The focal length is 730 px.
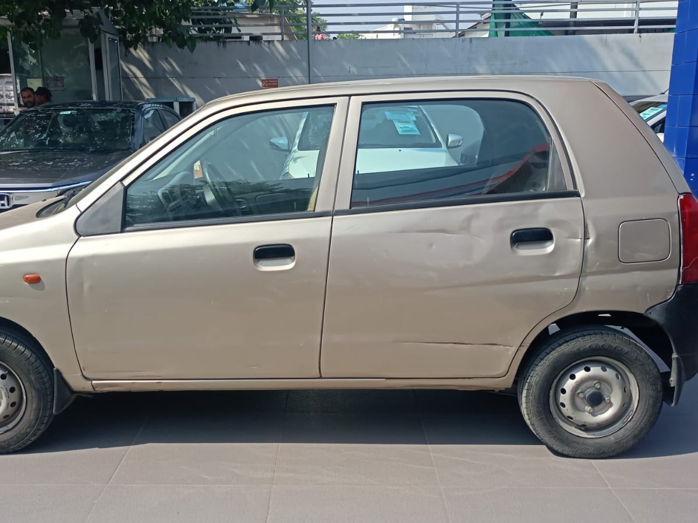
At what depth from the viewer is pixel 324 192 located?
350cm

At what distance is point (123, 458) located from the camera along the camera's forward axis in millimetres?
3747

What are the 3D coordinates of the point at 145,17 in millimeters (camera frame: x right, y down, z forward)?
(-3544, -4254, 12569)

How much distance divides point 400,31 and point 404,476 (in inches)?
513

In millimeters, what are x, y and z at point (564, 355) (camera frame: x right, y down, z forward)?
(1044, 455, 3605)

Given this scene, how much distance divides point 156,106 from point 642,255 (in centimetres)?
744

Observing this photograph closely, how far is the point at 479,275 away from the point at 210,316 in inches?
50.9

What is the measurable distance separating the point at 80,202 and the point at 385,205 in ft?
4.93

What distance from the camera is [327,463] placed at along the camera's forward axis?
3726mm

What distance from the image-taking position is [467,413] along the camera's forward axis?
170 inches

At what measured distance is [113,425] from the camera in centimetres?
413

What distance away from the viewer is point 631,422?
3692 millimetres

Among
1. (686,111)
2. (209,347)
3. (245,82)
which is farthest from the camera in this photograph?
(245,82)

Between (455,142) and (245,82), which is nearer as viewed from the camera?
(455,142)

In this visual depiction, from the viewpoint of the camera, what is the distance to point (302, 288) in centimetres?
343

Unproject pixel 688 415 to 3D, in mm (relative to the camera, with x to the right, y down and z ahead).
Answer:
(1968, 893, 4349)

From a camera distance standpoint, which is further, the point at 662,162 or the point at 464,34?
the point at 464,34

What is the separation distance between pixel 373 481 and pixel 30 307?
73.4 inches

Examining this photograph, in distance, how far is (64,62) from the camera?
14.7 m

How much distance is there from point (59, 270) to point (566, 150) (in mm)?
2499

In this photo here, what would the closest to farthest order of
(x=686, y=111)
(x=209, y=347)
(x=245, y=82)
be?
(x=209, y=347)
(x=686, y=111)
(x=245, y=82)

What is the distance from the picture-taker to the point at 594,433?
3724mm
